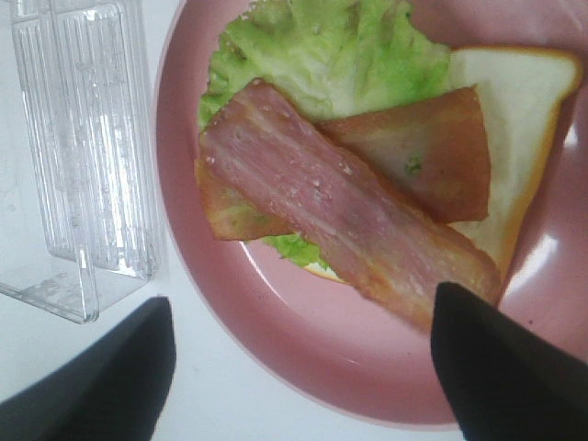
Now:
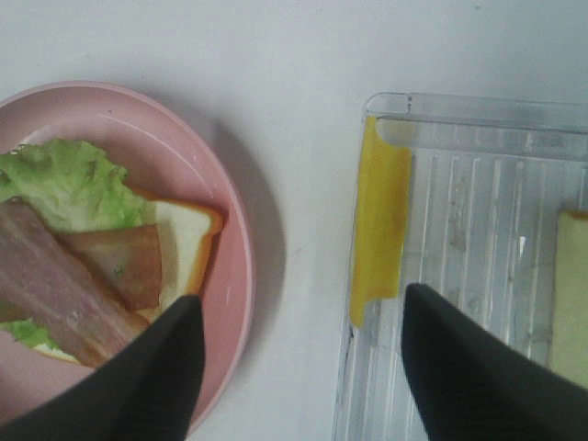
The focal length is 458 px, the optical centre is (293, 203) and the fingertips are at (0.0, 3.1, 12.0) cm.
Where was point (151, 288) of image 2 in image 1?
[473, 190]
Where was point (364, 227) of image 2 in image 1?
out of view
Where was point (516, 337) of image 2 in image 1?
out of view
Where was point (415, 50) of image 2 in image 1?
out of view
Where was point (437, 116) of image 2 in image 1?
out of view
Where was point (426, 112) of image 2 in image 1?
out of view
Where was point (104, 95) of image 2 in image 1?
out of view
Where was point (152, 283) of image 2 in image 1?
[476, 181]
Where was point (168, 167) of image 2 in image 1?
[468, 1]
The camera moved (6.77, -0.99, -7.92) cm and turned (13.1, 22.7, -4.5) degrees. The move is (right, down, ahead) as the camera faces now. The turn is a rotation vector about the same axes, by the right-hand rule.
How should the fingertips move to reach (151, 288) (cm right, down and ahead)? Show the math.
In image 1: (473, 190)
Lens distortion: small
With the camera's turn undone = (473, 190) rotated by (-13.1, -22.7, 4.5) degrees = (281, 301)
Shift in x = 281 - 151 = 130 px
Pixels from centre = 281 - 293 = -12 px
Depth = (focal length · move right - pixels from centre · move ahead) / shift = (458 · 6.77 - (-12) · (-7.92)) / 130 = (3100.66 - 95.04) / 130 = 3005.62 / 130 = 23.1 cm
Right of the camera = (x - centre x) · depth / focal length = (151 - 293) · 23.1 / 458 = -7.2 cm
Down from the camera = (y - centre y) · depth / focal length = (288 - 203) · 23.1 / 458 = 4.3 cm
Offset = (right, down, depth) - fingertips = (-7.2, 4.3, 23.1) - (0.0, 3.1, 12.0) = (-7.2, 1.2, 11.1) cm
Is that point where the fingertips would close? no
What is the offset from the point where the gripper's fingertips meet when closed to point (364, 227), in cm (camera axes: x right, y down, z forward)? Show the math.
In image 1: out of view, so can't triangulate
Depth ≈ 19.7 cm
Right of the camera = (x - centre x) · depth / focal length = (364 - 293) · 19.7 / 458 = 3.1 cm
Down from the camera = (y - centre y) · depth / focal length = (227 - 203) · 19.7 / 458 = 1.0 cm
Offset = (right, down, depth) - fingertips = (3.1, 1.0, 19.7) - (0.0, 3.1, 12.0) = (3.1, -2.1, 7.7) cm
Is that point where the fingertips would close? no
